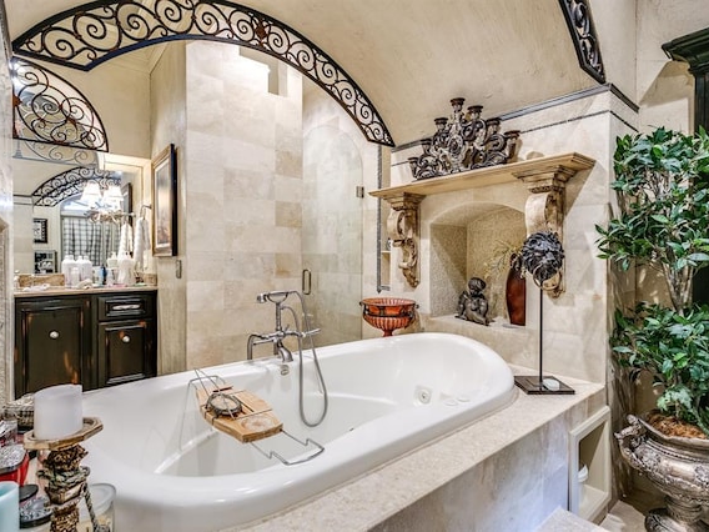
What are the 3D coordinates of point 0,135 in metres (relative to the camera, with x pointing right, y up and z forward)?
(-0.94, 0.35, 1.04)

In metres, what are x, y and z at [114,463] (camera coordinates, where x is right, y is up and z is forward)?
(-0.66, -0.55, 1.07)

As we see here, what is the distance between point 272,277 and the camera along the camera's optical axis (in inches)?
127

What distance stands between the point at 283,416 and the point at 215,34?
6.83 feet

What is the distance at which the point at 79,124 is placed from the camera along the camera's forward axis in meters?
3.09

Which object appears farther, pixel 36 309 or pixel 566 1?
pixel 36 309

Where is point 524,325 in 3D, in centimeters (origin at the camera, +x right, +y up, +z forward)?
(111, -38, 244)

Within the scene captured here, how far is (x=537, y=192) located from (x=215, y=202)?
224cm

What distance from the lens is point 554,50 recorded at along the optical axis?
199 centimetres

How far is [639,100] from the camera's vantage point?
217cm

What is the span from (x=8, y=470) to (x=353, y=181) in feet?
10.7

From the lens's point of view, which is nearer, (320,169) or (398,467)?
(398,467)

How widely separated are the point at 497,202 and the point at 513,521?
171cm

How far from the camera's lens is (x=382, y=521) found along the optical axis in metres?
0.96

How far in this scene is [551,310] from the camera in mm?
2151

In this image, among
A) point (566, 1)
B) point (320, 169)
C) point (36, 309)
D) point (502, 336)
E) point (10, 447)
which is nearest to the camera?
point (10, 447)

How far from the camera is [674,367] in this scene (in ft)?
5.14

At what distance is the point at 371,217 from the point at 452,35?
66.0 inches

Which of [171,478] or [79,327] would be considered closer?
[171,478]

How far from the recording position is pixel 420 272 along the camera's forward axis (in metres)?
2.90

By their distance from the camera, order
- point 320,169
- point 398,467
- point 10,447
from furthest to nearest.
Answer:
point 320,169 > point 398,467 > point 10,447

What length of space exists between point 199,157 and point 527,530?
293 cm

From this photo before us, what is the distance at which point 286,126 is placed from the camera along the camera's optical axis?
3296 millimetres
